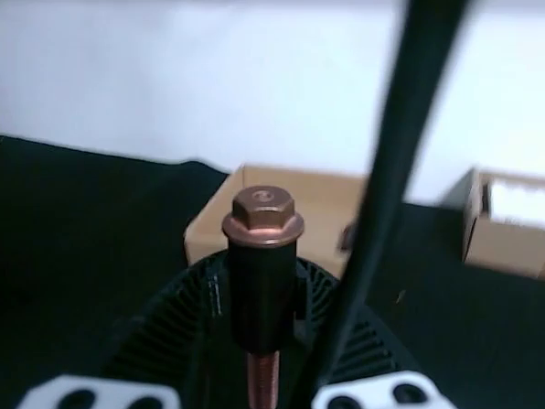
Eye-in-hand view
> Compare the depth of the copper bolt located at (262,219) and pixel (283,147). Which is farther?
That's pixel (283,147).
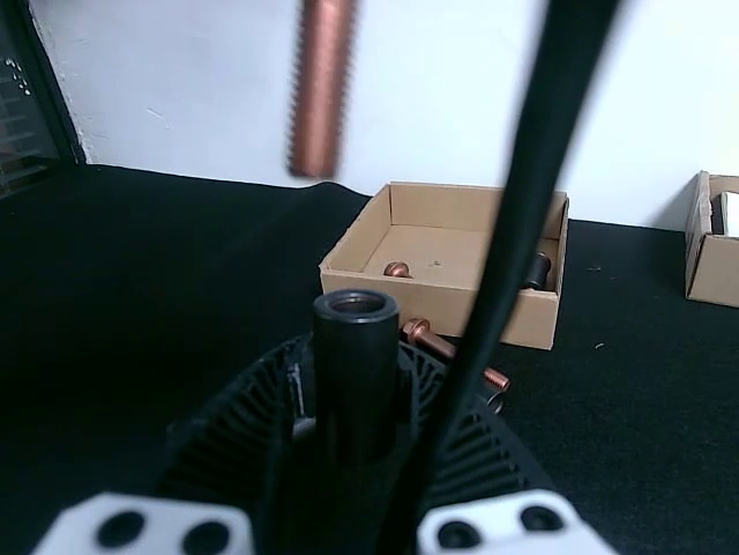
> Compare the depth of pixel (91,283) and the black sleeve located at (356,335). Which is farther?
That's pixel (91,283).
